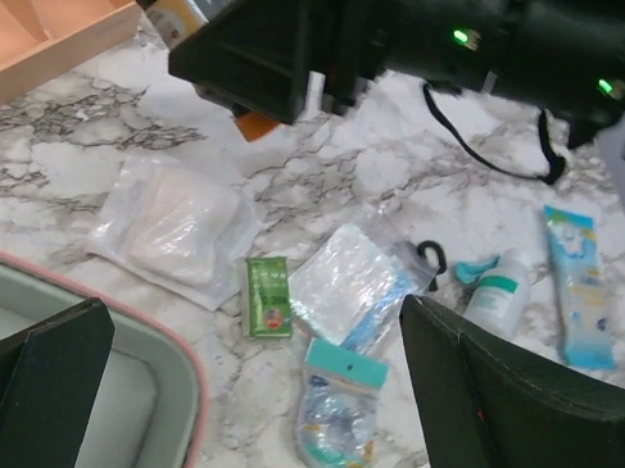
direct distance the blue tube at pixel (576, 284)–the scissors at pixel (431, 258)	8 in
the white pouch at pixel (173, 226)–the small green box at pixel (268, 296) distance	3 in
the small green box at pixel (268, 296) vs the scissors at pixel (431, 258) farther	the scissors
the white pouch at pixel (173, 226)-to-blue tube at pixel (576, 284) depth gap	9 in
